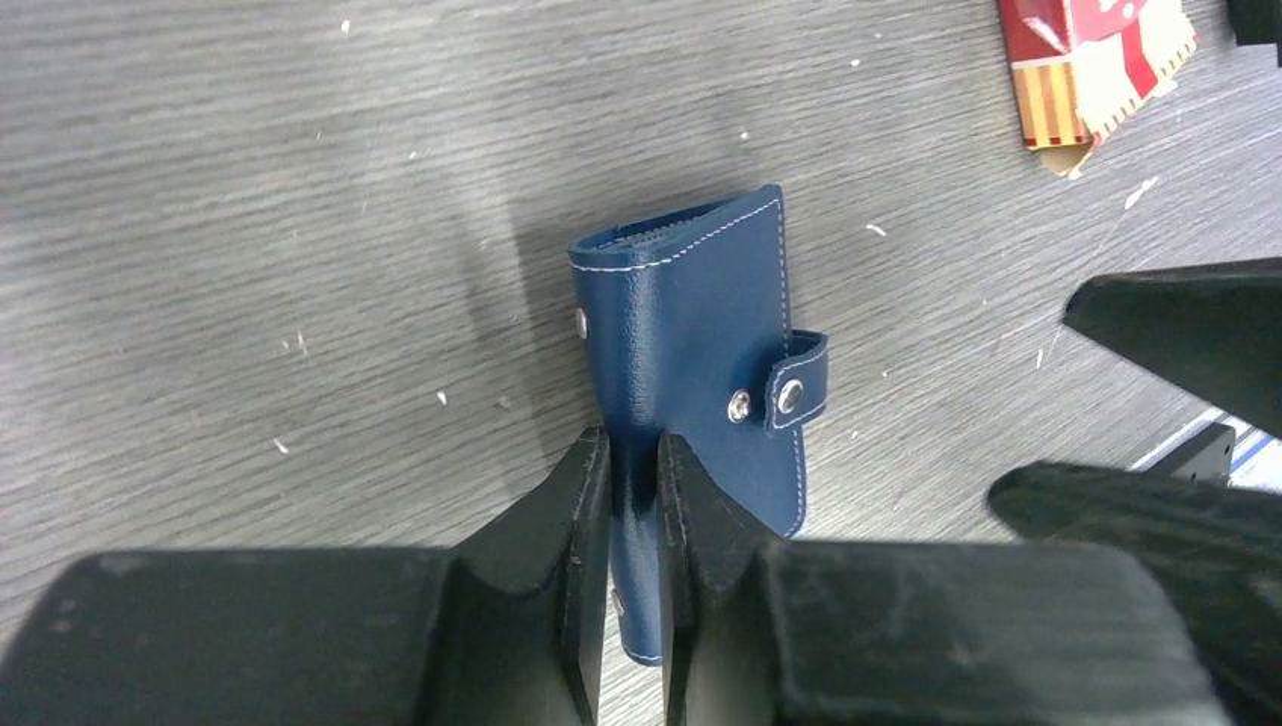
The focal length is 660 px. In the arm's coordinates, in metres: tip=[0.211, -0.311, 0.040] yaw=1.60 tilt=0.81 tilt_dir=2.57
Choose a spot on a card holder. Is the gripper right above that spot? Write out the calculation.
Card holder: at (705, 369)
Spot straight below the gripper: (627, 444)
Error right in the picture ≈ 0.017 m
Error up in the picture ≈ 0.016 m
Picture right, in the arm's axes = (cos(yaw), sin(yaw)) = (cos(1.60), sin(1.60)) = (-0.029, 1.000)
Picture up, in the arm's axes = (-sin(yaw), cos(yaw)) = (-1.000, -0.029)
Move = error right * picture right + error up * picture up = 0.017 * (-0.029, 1.000) + 0.016 * (-1.000, -0.029) = (-0.016, 0.017) m
Goal = tip + move = (0.211, -0.311) + (-0.016, 0.017) = (0.195, -0.294) m
Distance to move = sqrt((-0.016)^2 + 0.017^2) = 0.023 m
Lined up (within 0.02 m)? 0.023 >= 0.02, so no
